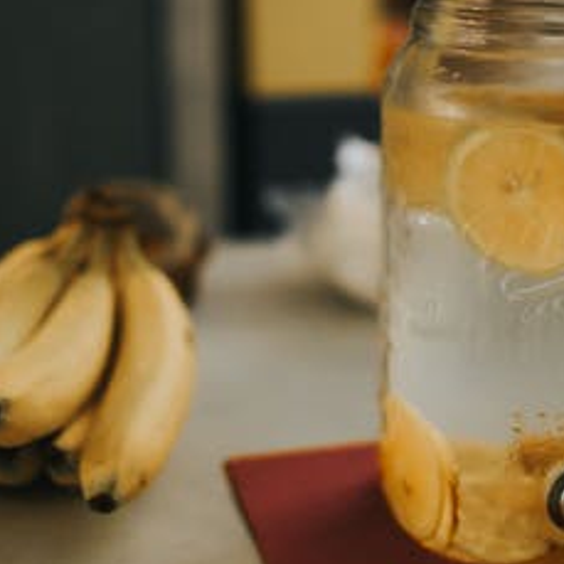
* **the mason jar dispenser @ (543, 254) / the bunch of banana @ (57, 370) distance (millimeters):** 231
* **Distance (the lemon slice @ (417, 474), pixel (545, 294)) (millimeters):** 100
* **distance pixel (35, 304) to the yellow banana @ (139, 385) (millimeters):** 94
